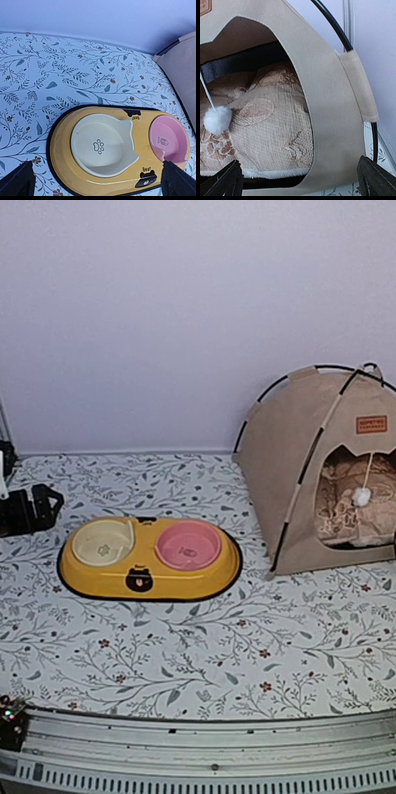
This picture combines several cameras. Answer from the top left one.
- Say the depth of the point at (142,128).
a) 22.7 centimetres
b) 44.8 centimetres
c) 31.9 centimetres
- c
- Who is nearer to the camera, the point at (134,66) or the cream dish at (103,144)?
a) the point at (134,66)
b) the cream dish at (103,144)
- b
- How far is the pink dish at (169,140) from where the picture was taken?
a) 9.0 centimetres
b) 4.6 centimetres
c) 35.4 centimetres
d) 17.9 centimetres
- c
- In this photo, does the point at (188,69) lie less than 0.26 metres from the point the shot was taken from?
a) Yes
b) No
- b
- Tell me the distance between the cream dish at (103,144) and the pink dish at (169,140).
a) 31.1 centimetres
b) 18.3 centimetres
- b
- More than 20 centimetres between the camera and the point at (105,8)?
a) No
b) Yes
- b
